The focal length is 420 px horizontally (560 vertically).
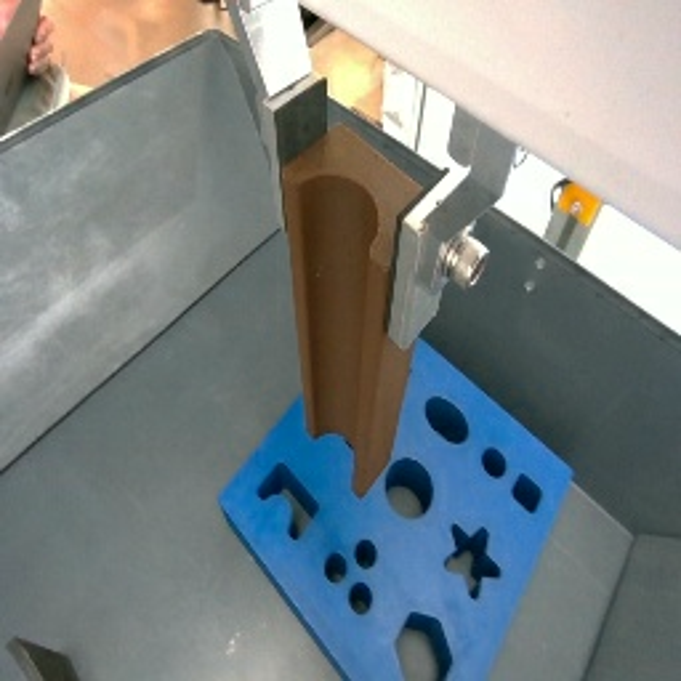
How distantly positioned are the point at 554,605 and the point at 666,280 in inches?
10.10

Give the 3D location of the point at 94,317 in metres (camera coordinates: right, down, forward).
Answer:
(-0.268, -0.019, 0.463)

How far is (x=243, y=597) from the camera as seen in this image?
372 millimetres

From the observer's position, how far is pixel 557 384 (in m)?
0.405

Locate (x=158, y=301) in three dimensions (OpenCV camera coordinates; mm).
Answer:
(-210, -35, 498)

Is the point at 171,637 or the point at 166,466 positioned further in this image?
the point at 166,466

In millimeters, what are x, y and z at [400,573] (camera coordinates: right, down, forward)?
(55, 142, 335)

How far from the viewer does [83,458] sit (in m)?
0.431

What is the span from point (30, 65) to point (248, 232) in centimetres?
53.1

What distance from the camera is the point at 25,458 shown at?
0.430m

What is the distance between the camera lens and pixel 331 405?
0.737ft

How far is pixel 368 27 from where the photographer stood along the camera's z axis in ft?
0.292

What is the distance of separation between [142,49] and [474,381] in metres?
2.424

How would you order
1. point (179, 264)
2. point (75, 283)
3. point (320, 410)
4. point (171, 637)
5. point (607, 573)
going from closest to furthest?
point (320, 410), point (171, 637), point (607, 573), point (75, 283), point (179, 264)

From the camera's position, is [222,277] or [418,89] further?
[222,277]

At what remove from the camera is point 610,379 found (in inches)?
14.49

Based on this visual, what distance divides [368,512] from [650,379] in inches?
9.92

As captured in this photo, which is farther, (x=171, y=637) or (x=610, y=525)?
(x=610, y=525)

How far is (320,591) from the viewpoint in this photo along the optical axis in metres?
0.328

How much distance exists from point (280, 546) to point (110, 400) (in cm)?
25.0

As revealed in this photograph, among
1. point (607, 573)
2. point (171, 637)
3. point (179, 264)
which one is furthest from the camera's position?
point (179, 264)

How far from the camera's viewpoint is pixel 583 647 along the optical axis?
355mm

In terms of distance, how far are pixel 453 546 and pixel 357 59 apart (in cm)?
223.2
